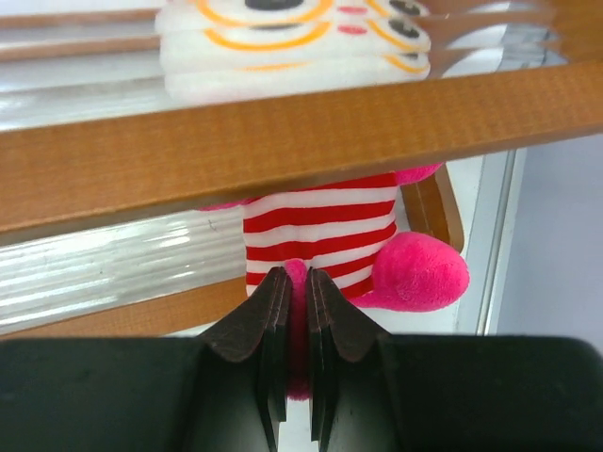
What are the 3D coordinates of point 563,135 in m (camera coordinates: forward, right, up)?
(0.101, 0.072, 0.025)

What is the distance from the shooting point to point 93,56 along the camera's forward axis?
168mm

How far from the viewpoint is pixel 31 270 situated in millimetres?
200

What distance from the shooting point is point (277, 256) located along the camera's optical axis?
14.3 centimetres

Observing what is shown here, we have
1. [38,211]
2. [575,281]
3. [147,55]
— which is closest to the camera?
[38,211]

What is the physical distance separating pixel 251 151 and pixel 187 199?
16mm

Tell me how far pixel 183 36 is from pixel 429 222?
0.576 ft

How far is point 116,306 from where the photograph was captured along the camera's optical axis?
0.626 ft

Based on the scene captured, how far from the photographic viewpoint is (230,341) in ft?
0.247

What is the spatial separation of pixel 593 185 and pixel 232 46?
27.4 centimetres

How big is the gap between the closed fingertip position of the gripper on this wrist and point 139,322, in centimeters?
9.5

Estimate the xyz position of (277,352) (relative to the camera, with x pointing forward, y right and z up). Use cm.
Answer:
(8.2, -0.5, -2.8)

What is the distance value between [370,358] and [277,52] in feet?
0.449

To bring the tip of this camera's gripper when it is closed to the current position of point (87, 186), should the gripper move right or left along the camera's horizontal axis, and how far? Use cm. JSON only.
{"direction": "left", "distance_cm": 3.7}

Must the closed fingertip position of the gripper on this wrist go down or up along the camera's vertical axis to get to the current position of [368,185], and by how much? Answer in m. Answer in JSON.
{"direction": "up", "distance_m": 0.034}

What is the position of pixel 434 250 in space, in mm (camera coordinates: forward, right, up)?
(150, 55, -10)

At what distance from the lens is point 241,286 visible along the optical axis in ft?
0.673

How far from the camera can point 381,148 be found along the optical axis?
8.3 cm

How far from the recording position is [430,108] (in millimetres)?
88

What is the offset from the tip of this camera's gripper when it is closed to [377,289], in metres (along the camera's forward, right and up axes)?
(0.009, 0.036, -0.009)

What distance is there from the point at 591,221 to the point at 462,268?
184 mm

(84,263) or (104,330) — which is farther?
(84,263)

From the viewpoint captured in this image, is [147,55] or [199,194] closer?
[199,194]

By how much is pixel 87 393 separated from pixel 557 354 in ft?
0.133

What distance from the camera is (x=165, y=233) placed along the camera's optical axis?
219 mm

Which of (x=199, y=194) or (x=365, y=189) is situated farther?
(x=365, y=189)

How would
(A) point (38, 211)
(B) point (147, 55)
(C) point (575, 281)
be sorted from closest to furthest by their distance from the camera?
1. (A) point (38, 211)
2. (B) point (147, 55)
3. (C) point (575, 281)
